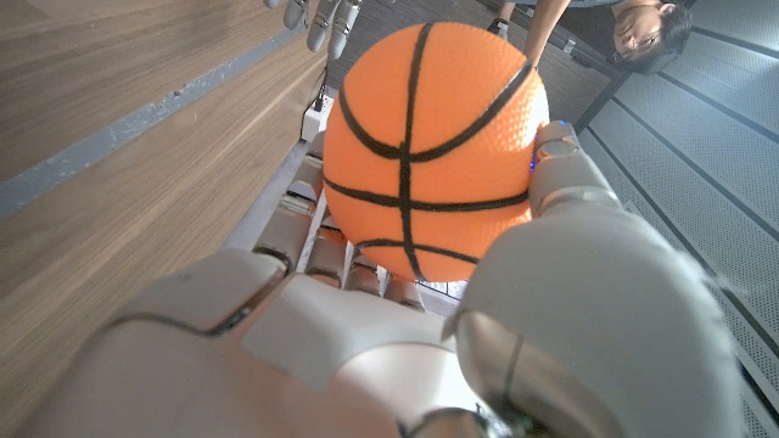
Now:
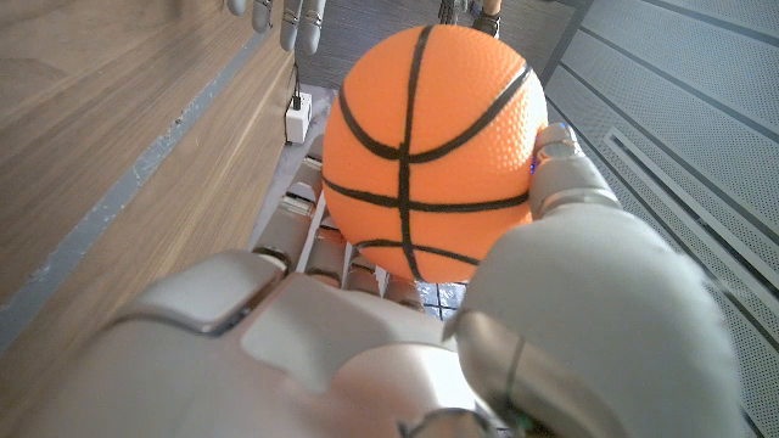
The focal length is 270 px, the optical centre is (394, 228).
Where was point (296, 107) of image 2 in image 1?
[317, 108]
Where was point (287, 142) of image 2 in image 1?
[301, 140]
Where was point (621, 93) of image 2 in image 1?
[643, 169]
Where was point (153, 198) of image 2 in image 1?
[128, 164]
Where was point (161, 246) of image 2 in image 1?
[126, 214]
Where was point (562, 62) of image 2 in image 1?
[590, 127]
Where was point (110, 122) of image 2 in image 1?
[92, 76]
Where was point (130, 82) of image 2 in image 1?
[128, 42]
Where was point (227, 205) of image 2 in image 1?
[217, 187]
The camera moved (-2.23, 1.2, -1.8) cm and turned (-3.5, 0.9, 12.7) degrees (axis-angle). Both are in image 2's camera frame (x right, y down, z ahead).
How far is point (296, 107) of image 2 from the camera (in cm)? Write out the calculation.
In image 1: (317, 108)
Lens distortion: small, but non-square pixels can throw off triangulation
Depth by eye ≈ 71.1 cm
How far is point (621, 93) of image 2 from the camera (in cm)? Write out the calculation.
In image 1: (643, 169)
Lens distortion: small, but non-square pixels can throw off triangulation
Depth by eye ≈ 136.0 cm
